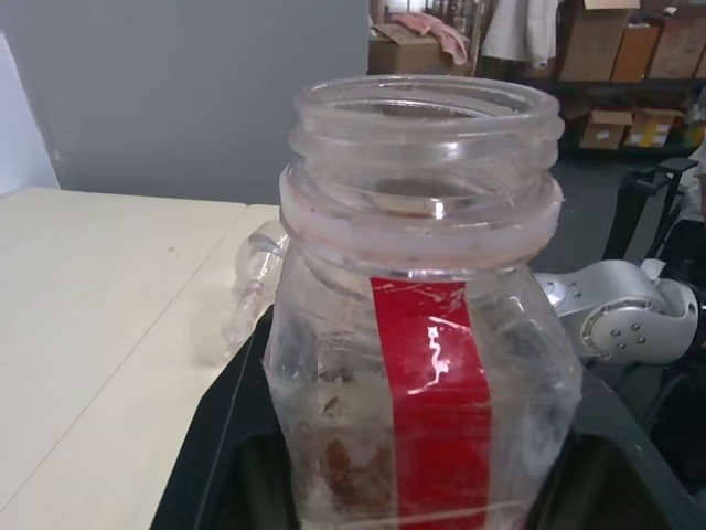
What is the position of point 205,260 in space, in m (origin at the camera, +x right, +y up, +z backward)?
(-0.184, 0.009, -0.526)

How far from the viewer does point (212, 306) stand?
44.9 centimetres

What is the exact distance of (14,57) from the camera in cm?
68.3

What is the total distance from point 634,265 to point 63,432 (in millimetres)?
432

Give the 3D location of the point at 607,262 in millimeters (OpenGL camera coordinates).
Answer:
(176, 3, -305)

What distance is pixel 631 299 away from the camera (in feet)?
0.90

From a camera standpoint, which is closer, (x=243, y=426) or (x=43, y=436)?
(x=243, y=426)

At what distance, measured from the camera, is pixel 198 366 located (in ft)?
1.24

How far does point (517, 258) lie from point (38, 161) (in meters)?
0.92

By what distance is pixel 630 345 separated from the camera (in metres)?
0.29

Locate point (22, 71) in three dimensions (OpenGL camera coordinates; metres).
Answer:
(-0.545, 0.319, -0.694)

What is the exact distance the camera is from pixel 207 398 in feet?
0.21

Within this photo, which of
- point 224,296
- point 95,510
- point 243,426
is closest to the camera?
point 243,426

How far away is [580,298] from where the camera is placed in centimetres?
30.0

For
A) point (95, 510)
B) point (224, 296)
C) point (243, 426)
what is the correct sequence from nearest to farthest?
point (243, 426) < point (95, 510) < point (224, 296)

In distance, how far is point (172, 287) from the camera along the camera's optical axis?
0.48 metres

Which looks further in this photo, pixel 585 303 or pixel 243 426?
pixel 585 303

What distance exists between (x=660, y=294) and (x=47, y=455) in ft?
1.44

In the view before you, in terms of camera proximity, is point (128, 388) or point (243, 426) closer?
point (243, 426)

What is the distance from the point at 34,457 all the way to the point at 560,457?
0.37m

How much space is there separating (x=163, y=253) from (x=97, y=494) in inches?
12.39

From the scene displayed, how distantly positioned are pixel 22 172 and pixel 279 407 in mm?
881

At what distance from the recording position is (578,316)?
295 millimetres
